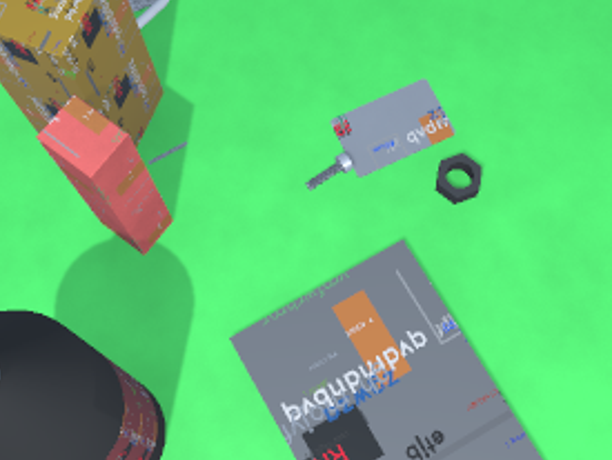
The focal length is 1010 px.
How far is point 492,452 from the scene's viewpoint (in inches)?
28.06

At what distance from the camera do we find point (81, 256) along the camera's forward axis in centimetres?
77.5

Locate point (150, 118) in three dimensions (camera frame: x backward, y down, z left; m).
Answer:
(-0.802, -0.089, 0.124)

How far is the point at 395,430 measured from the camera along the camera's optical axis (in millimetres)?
718

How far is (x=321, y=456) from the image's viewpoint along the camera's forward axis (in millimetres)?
715

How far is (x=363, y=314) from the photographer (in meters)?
0.74

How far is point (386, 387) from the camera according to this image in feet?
2.38

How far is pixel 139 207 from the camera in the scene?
0.70 meters

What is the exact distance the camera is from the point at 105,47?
66.0 cm

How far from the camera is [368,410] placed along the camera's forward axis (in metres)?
0.72
